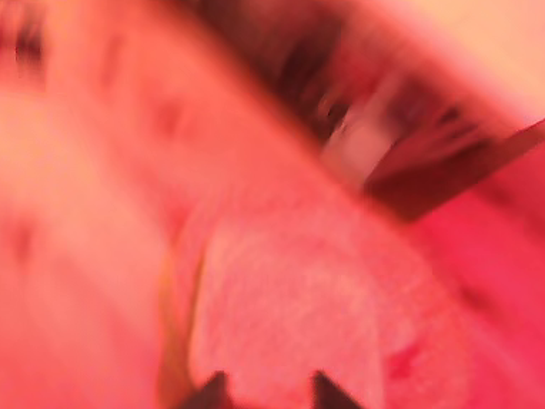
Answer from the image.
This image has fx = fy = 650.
The camera sees the surface at x=394, y=12 at a depth of 40.9 centimetres.
The surface at x=317, y=385 and the coaster at x=284, y=309 sit about 20.7 centimetres from each other.
Between the surface at x=317, y=385 and the coaster at x=284, y=309, the more distant from the lens is the coaster at x=284, y=309.
When the surface at x=470, y=374 and the surface at x=318, y=327 are compared by distance to the camera, the closer is the surface at x=318, y=327.
The surface at x=57, y=22 and the surface at x=434, y=325 are 35.0 centimetres apart.
From the camera, the surface at x=57, y=22 is more distant than the surface at x=417, y=36 by 9.0 centimetres.
Seen from the camera, the surface at x=434, y=325 lies at a depth of 42.7 centimetres.
